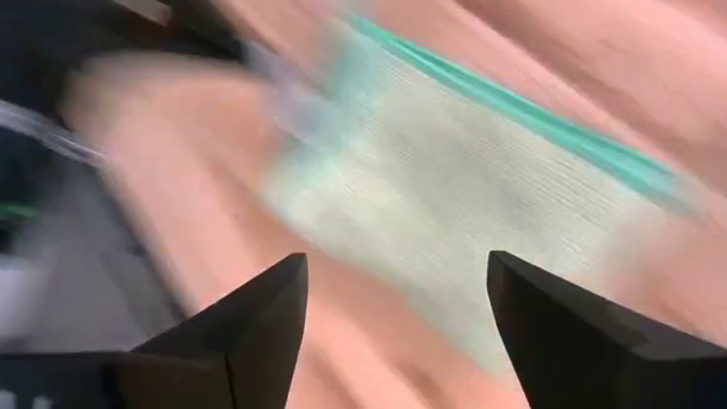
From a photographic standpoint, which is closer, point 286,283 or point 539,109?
point 286,283

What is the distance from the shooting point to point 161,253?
36.6cm

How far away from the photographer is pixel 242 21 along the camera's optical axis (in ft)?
0.952

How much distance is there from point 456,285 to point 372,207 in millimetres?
67

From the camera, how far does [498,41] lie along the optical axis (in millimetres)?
197

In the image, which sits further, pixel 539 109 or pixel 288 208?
pixel 288 208

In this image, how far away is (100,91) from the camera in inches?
16.07

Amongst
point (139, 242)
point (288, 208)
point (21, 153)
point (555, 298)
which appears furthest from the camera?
point (21, 153)

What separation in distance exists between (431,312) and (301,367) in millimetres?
113

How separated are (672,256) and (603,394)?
0.139 meters

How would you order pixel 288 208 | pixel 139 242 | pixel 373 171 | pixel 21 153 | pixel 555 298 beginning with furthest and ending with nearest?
pixel 21 153 → pixel 139 242 → pixel 288 208 → pixel 373 171 → pixel 555 298

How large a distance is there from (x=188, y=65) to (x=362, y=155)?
18.7 cm

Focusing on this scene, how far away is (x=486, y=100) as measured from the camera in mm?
202

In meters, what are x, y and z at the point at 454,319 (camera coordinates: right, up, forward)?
(0.050, -0.063, 0.220)

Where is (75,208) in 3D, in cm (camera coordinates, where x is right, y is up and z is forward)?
(-33.2, -0.5, 45.5)

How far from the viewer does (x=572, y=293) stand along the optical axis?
78mm

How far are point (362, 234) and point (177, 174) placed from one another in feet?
0.635

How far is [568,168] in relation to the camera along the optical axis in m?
0.184

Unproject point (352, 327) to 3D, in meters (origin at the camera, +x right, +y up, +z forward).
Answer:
(-0.007, -0.079, 0.257)

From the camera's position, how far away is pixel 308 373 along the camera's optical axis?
28.0 cm

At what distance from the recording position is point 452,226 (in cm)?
21.7

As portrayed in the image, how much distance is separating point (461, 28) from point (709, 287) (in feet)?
0.524
